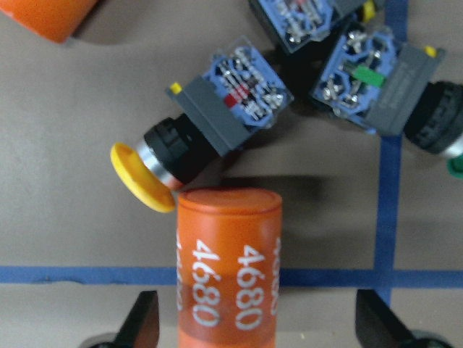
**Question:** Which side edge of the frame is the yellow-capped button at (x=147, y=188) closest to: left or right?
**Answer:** left

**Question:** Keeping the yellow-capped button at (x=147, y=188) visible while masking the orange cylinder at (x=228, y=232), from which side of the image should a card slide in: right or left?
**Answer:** right

